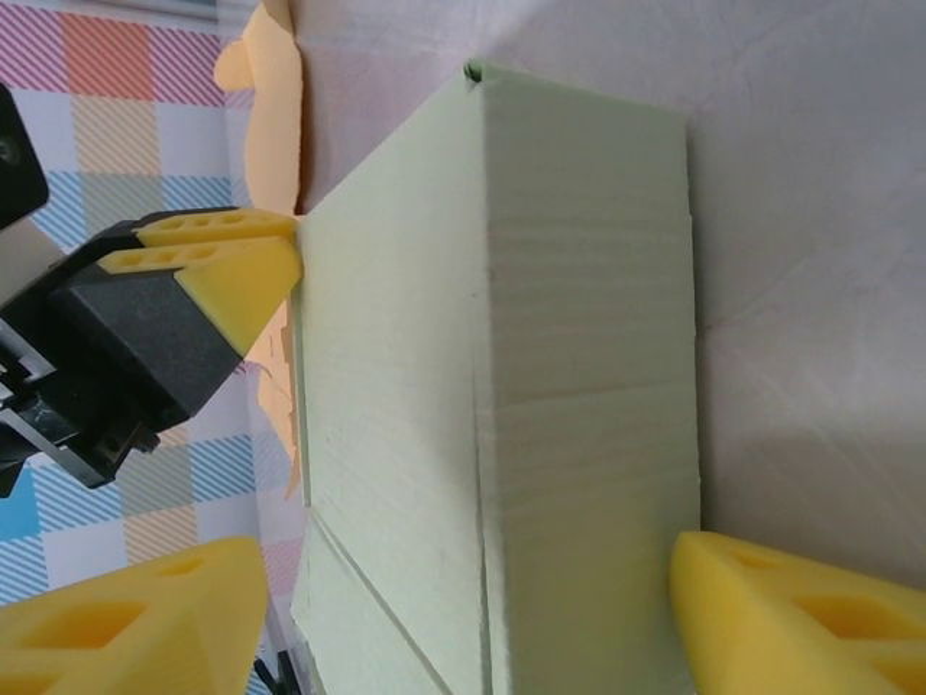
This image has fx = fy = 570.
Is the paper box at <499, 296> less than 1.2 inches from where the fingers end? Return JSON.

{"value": false}

